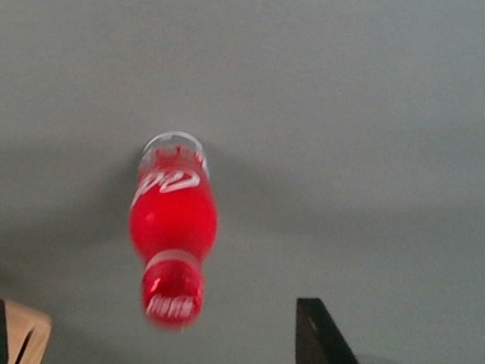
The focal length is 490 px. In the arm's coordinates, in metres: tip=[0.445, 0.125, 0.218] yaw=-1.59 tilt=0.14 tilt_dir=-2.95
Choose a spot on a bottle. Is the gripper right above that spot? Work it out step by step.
Bottle: pixel (171, 216)
Going straight down, the gripper lands at: (156, 128)
Gap right in the picture ≈ 0.009 m
Gap up in the picture ≈ -0.021 m
Picture right, in the arm's axes = (cos(yaw), sin(yaw)) = (cos(-1.59), sin(-1.59)) = (-0.019, -1.000)
Picture up, in the arm's axes = (-sin(yaw), cos(yaw)) = (1.000, -0.019)
Move = gap right * picture right + gap up * picture up = 0.009 * (-0.019, -1.000) + (-0.021) * (1.000, -0.019) = (-0.021, -0.009) m
New position = tip + move = (0.445, 0.125) + (-0.021, -0.009) = (0.424, 0.116) m
Length of the move = sqrt((-0.021)^2 + (-0.009)^2) = 0.023 m
Lined up (within 0.02 m)? 0.023 >= 0.02, so no
